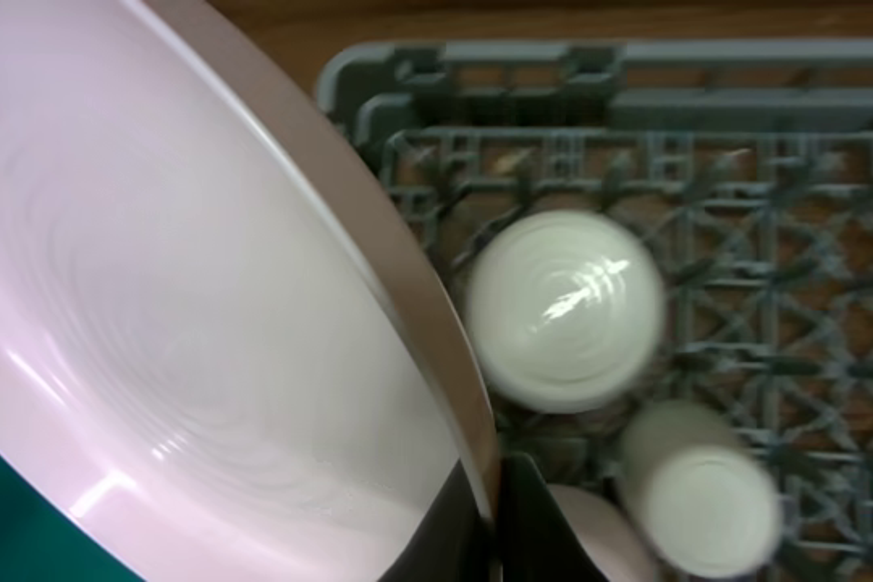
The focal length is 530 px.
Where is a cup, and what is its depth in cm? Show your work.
Position in the image: (697, 485)
Edge pixels: (644, 534), (745, 451)
Span in the image = √((745 − 644)² + (534 − 451)²) = 131 px
True span ≈ 5.7 cm
Depth = focal length × true span ÷ span in the image = 530 × 5.7 ÷ 131 = 23.1 cm
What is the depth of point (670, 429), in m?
0.26
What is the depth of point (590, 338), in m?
0.26
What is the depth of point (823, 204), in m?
0.33
